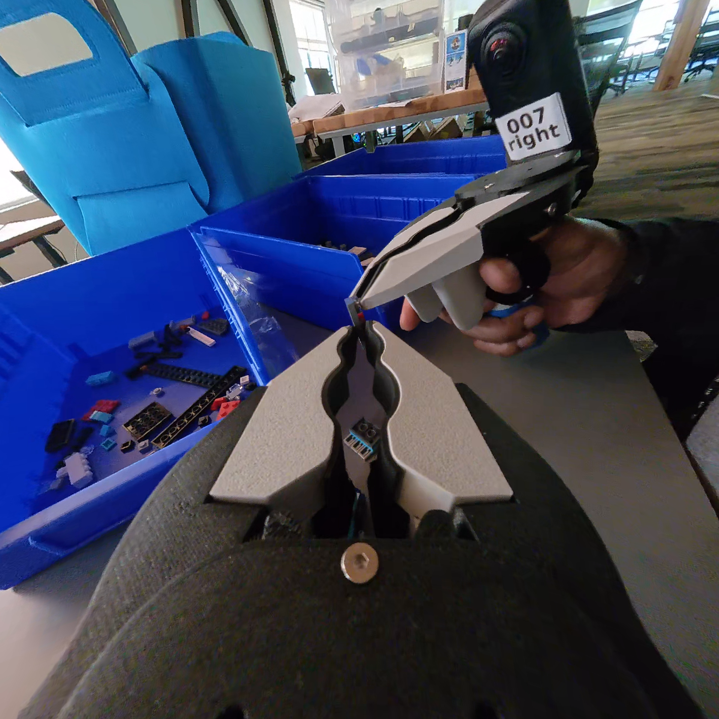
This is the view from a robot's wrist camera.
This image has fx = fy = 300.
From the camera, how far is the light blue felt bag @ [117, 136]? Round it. 37cm
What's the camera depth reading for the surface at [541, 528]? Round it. 6cm
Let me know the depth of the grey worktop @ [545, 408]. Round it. 22cm
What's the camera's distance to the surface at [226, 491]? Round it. 7cm
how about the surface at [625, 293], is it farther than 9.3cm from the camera Yep
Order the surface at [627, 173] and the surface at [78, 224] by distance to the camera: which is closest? The surface at [78, 224]
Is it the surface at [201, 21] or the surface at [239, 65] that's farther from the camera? The surface at [201, 21]
